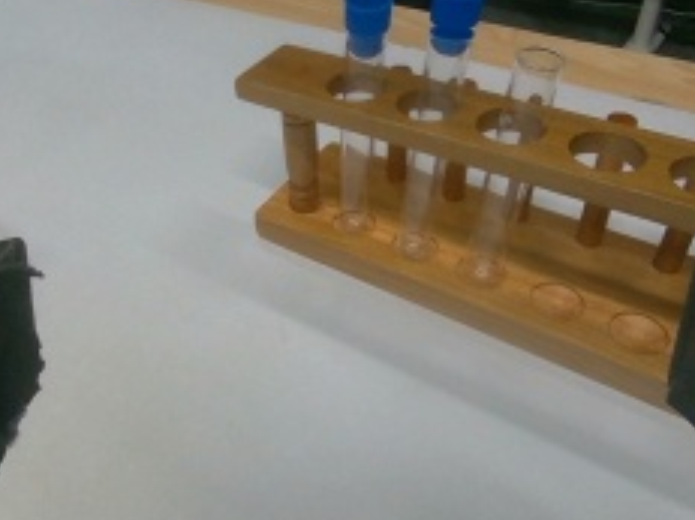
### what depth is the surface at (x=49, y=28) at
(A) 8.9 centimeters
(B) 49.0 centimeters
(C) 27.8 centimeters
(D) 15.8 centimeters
(B) 49.0 centimeters

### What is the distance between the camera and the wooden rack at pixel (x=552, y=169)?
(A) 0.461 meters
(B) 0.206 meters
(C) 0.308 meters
(B) 0.206 meters

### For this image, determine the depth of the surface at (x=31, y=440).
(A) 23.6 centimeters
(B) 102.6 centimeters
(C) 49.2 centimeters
(A) 23.6 centimeters

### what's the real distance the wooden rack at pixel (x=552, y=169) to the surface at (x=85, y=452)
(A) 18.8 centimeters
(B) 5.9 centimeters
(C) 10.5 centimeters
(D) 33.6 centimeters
(A) 18.8 centimeters

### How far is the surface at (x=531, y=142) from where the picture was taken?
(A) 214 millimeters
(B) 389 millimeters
(A) 214 millimeters

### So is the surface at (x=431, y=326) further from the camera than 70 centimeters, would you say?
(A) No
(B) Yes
(A) No

